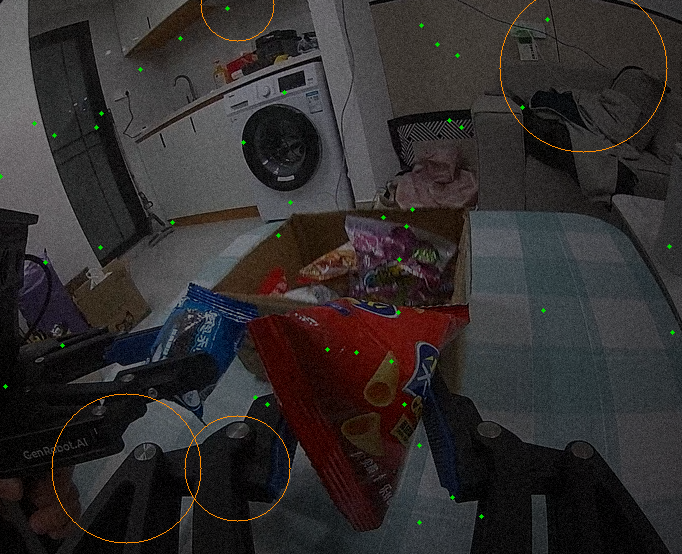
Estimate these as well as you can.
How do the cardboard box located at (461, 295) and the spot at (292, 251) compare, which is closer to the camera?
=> cardboard box located at (461, 295)
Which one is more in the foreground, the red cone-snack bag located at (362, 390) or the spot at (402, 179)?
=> red cone-snack bag located at (362, 390)
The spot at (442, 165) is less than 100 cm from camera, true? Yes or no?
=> no
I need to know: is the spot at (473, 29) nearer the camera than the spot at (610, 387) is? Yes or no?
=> no
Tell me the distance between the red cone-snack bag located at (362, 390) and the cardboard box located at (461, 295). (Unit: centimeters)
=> 14.1
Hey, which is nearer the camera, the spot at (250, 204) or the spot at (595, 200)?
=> spot at (595, 200)
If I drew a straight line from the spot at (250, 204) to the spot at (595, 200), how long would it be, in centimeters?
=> 225.6
